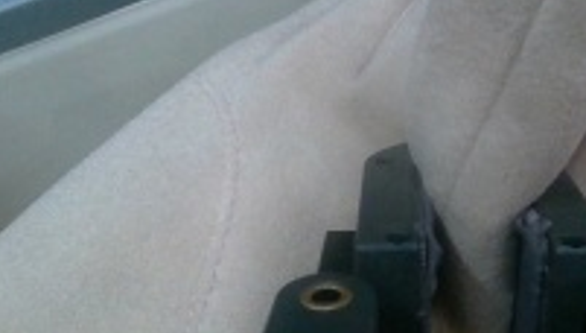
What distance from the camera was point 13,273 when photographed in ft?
0.32

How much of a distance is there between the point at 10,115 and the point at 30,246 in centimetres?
8.3

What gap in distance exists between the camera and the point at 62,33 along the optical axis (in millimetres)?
163

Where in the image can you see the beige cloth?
(144, 305)

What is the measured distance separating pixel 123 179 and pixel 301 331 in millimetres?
48

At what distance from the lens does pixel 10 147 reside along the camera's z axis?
17.8 centimetres

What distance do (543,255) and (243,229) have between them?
4.5cm

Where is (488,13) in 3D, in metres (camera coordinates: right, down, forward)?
(0.025, -0.019, 0.077)

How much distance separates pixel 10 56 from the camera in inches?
6.40

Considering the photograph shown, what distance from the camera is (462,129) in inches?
3.27

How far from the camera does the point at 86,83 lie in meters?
0.17

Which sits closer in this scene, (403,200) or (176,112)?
(403,200)

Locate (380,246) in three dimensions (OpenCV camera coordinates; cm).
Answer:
(1.1, 0.9, 7.4)

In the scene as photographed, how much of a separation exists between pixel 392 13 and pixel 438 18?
39mm

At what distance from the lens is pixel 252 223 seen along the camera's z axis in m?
0.10

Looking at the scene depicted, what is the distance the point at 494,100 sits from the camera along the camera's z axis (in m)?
0.08

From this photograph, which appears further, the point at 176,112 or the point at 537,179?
the point at 176,112

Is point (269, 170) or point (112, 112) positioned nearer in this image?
point (269, 170)
